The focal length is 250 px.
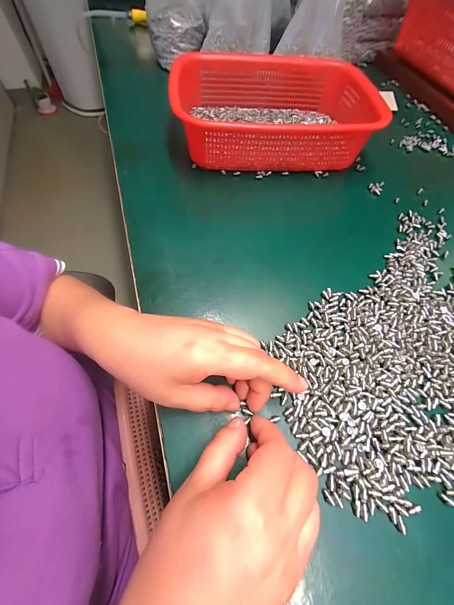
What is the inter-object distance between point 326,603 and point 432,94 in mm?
739

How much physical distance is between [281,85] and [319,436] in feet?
1.709

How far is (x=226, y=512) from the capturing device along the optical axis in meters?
0.130

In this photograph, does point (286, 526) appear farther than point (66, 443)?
No

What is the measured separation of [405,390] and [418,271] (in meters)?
0.145

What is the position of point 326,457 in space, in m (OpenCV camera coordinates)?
(0.077, 0.119, 0.195)

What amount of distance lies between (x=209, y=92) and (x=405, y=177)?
1.127 ft

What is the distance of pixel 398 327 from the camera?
0.828ft

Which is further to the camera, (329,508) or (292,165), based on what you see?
(292,165)

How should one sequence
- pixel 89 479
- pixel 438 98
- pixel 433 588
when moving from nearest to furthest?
pixel 433 588
pixel 89 479
pixel 438 98

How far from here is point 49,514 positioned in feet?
0.566

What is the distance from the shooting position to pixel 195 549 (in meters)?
0.124

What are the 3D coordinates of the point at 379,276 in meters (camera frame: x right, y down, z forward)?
(0.170, -0.029, 0.284)

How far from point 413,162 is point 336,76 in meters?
0.188

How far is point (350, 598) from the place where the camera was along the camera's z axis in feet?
0.527

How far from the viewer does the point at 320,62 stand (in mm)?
407

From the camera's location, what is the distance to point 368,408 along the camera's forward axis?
212 mm

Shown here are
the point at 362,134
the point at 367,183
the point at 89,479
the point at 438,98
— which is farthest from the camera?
the point at 438,98

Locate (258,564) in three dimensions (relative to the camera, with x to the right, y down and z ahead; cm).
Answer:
(1.5, 12.6, 12.2)

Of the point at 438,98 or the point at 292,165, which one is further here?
the point at 438,98

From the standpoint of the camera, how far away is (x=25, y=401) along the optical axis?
0.599ft

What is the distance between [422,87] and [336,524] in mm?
721

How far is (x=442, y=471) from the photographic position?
194mm
